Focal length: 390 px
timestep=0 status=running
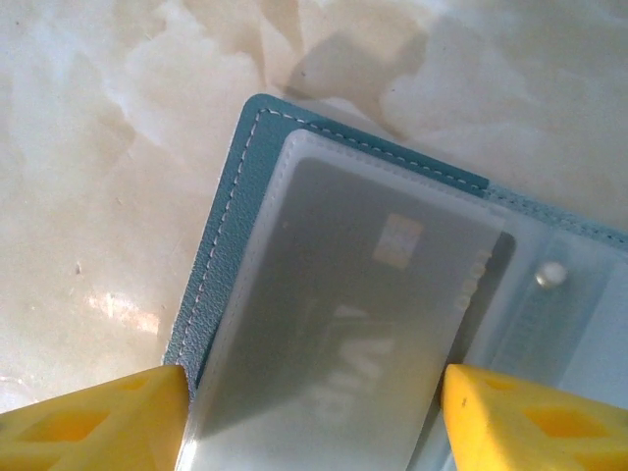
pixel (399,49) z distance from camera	0.088 m.
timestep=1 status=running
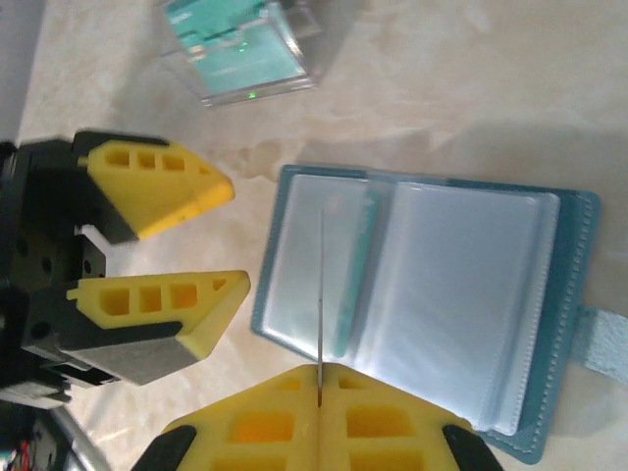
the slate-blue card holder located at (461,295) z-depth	0.161 m.
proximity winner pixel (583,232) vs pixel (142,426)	Pixel (583,232).
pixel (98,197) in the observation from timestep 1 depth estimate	0.173 m.
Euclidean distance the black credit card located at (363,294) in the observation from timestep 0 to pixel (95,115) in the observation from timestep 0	0.077 m.
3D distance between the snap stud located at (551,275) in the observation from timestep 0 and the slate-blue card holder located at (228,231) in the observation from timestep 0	0.079 m.
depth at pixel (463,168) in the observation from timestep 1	0.174 m.
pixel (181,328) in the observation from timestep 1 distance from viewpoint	0.136 m.
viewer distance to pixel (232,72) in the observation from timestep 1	0.248 m.
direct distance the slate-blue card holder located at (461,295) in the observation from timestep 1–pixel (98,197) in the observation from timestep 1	0.165 m.
